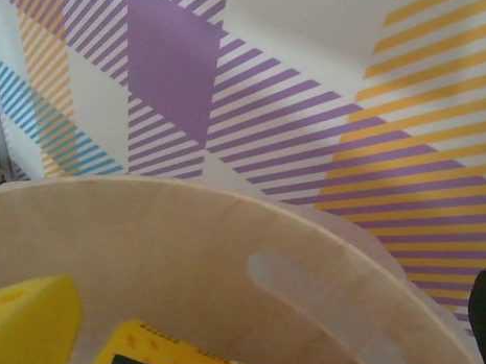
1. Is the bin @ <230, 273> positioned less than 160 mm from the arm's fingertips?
Yes.
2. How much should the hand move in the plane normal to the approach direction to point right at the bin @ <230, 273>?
Left 21 mm / down 76 mm.
